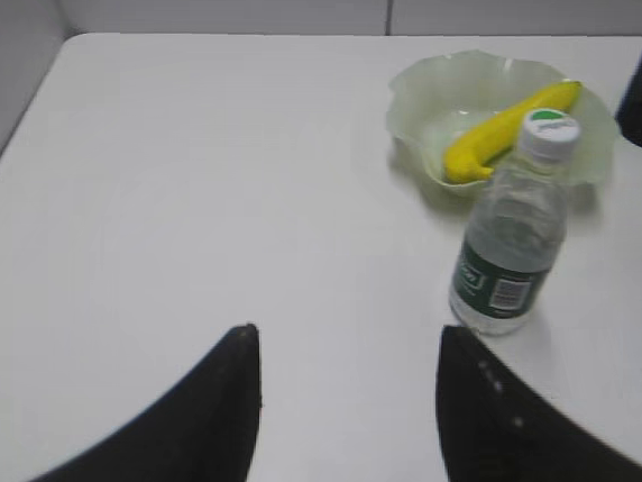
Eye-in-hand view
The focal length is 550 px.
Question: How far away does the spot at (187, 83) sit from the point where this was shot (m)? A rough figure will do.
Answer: Looks like 0.60 meters.

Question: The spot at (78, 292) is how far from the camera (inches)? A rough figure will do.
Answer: Estimated at 17 inches.

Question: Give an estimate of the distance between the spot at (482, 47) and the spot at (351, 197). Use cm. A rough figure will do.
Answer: I get 32 centimeters.

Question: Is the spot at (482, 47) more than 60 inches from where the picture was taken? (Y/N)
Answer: N

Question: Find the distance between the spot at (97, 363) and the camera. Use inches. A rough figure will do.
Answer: 15 inches, roughly.

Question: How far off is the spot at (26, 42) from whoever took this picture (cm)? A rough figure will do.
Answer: Maybe 57 centimeters.

